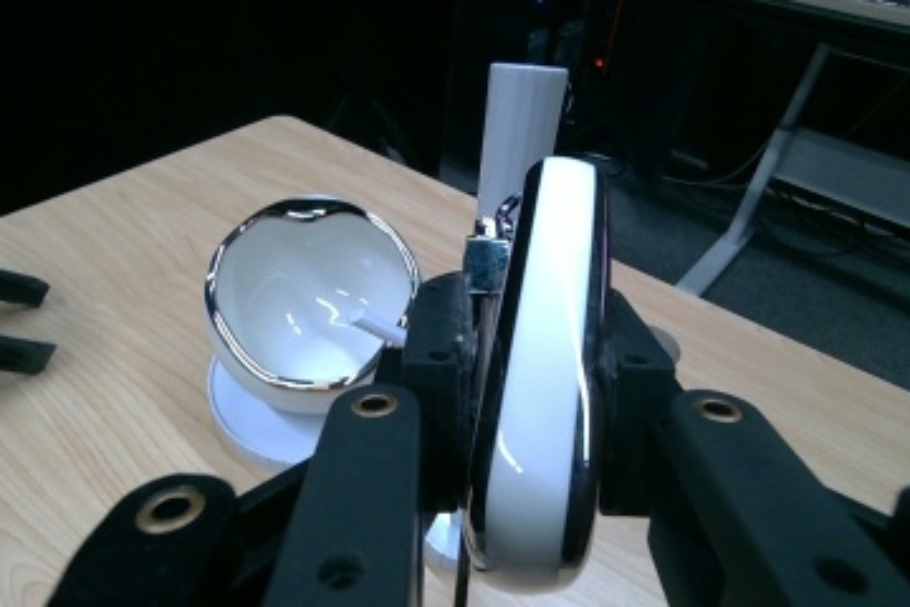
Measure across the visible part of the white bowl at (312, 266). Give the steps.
Real span ≈ 12.5 cm
Edge pixels: (245, 386), (360, 208)
Span in the image = √((360 − 245)² + (386 − 208)²) = 212 px
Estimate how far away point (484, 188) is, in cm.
17.3
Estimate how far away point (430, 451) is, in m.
0.08
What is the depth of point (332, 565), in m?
0.05
